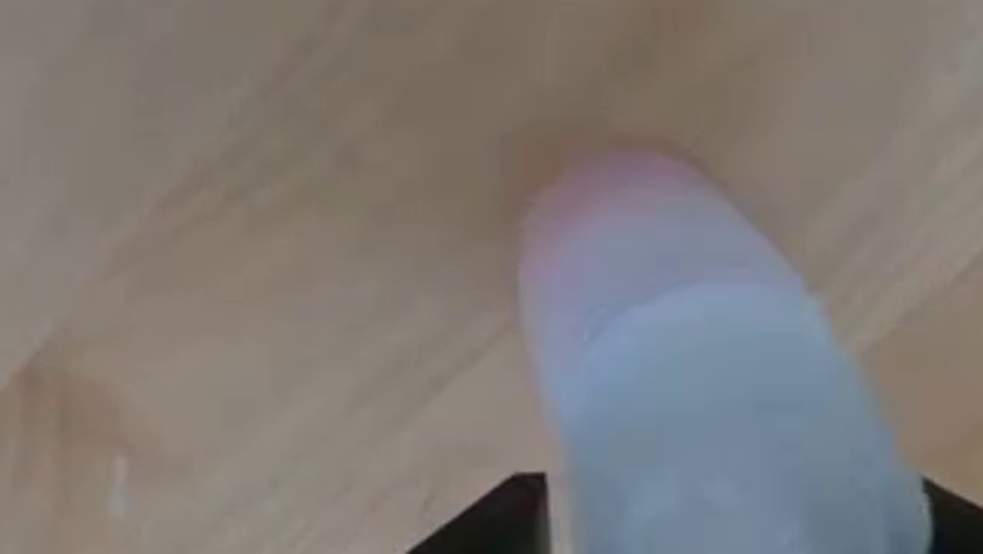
[request] wrist view, how much up or down to line the jaws with the bottle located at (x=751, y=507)? Tell me briefly.
[reply] Moving 1.6 cm up aligns it.
